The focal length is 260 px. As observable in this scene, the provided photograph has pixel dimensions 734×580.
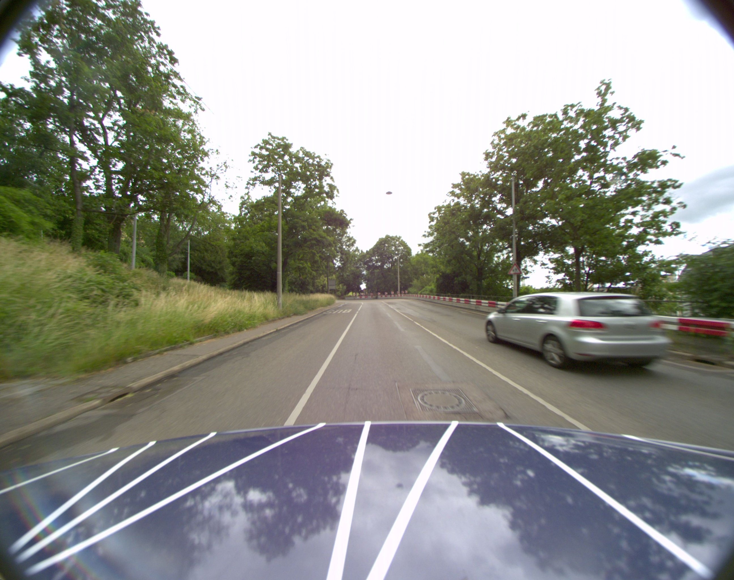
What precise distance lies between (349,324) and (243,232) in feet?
46.1

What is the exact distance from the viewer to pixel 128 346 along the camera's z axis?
616cm

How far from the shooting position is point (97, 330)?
24.5 ft

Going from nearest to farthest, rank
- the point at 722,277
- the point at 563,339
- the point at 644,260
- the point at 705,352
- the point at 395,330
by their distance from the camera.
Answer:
the point at 705,352 → the point at 563,339 → the point at 722,277 → the point at 395,330 → the point at 644,260

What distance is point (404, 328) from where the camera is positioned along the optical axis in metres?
12.3

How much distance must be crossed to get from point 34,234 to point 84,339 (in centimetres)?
1123

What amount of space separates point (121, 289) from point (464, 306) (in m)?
19.6

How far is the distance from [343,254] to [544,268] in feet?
86.7

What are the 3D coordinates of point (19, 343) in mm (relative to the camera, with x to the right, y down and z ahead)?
(-7438, 1075, 5489)

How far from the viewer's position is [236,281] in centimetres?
4295

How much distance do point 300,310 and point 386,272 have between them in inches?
1853

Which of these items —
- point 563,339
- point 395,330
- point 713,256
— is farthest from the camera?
point 395,330

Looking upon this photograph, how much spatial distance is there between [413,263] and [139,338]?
68987 millimetres

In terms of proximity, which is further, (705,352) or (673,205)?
(673,205)

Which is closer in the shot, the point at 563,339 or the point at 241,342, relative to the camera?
the point at 563,339

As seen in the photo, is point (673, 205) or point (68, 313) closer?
point (68, 313)

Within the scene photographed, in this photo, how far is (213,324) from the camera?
364 inches

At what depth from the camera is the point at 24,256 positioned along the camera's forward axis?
30.3ft

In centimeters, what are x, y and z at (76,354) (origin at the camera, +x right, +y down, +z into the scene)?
(-689, 146, 607)

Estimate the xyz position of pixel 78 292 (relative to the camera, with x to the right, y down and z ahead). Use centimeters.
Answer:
(-980, 0, 872)

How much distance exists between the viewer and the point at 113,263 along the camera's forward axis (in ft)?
33.3

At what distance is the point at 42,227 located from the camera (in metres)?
11.9

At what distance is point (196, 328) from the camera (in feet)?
27.8
